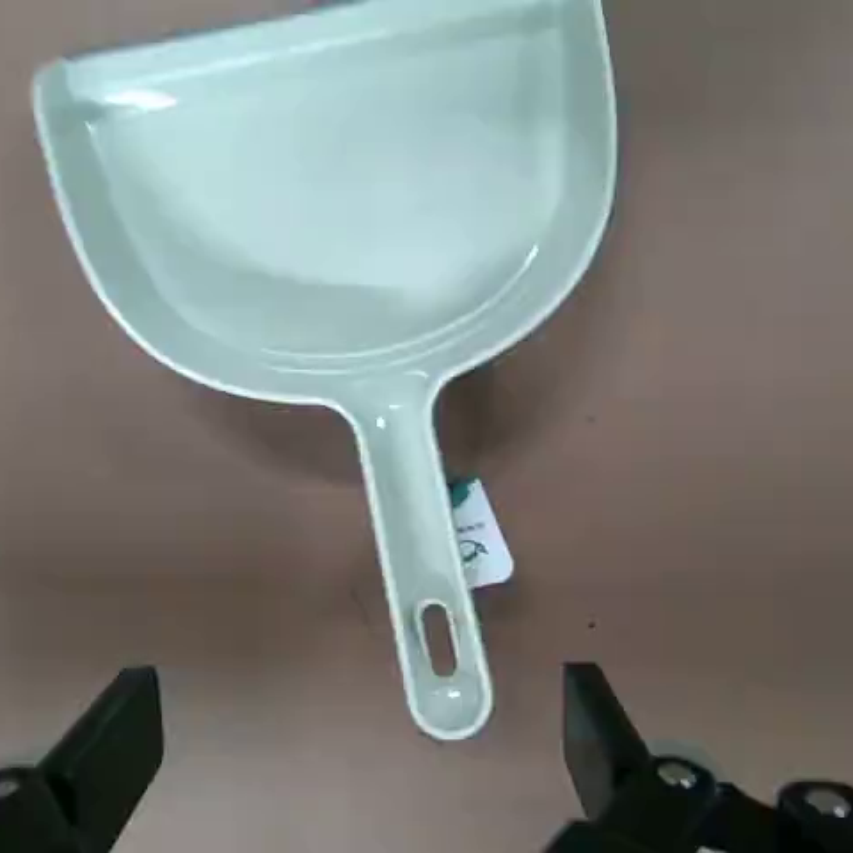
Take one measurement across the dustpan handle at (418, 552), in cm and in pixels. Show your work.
Real span ≈ 13.2 cm
Opposite edges: (387, 381), (453, 738)
Span in the image = √((453 - 387)² + (738 - 381)²) = 363 px
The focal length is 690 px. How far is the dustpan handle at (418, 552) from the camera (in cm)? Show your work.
Depth = focal length · real span / span in the image = 690 · 13.2 / 363 = 25.1 cm
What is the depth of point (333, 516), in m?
0.330
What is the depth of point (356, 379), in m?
0.279
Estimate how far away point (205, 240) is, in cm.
31.1
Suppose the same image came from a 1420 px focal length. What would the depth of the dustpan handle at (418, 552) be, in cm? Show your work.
Depth = focal length · real span / span in the image = 1420 · 13.2 / 363 = 51.6 cm
